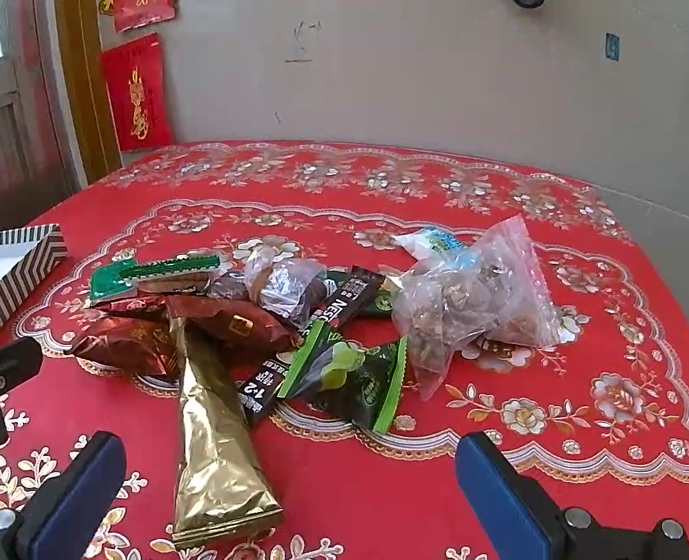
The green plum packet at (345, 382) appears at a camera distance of 0.196 m.
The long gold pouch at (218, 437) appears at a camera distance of 0.156 m.
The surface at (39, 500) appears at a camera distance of 0.056 m.
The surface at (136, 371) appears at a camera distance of 0.217 m.
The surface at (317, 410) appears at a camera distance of 0.208 m.
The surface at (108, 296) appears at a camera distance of 0.261 m.
